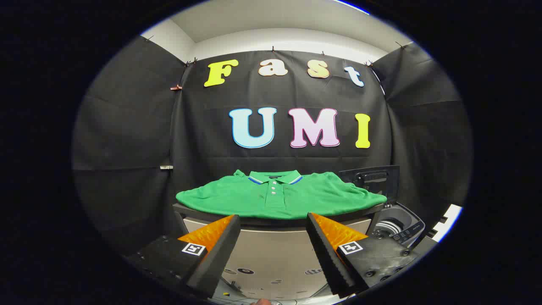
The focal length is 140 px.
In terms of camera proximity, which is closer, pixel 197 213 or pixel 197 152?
pixel 197 213

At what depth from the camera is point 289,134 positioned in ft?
2.983

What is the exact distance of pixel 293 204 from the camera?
0.730 ft

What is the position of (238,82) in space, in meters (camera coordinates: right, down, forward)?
(-0.267, -0.613, 0.846)

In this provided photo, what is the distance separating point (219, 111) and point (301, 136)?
1.985 ft

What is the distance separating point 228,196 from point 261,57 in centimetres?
122.3

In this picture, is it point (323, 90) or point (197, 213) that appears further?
point (323, 90)

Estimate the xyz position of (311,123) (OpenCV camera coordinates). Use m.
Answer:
(0.255, -0.250, 0.906)

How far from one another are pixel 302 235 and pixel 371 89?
1410 millimetres

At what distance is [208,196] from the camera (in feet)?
0.781

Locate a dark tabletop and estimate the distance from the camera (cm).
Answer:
(275,221), 19.7 cm

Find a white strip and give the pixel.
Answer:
(449,218)

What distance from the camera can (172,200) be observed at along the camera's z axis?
74.0cm

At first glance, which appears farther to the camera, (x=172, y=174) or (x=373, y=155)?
(x=373, y=155)

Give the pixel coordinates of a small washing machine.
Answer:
(400, 226)

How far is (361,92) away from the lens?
2.919 feet

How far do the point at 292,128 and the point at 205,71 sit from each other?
902 mm

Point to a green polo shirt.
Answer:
(279, 195)

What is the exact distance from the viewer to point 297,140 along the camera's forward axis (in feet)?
2.997

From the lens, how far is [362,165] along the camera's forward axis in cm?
91.6

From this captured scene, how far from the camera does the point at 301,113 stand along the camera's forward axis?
90.1 cm
